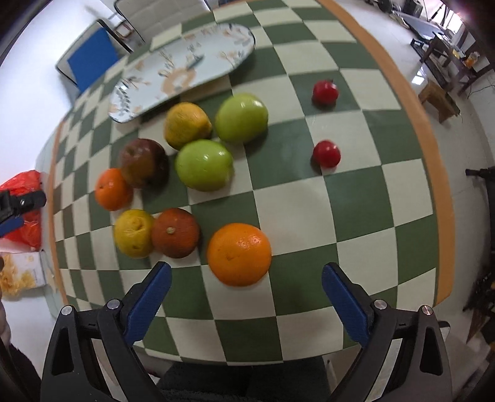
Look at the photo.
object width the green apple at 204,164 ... 61 mm
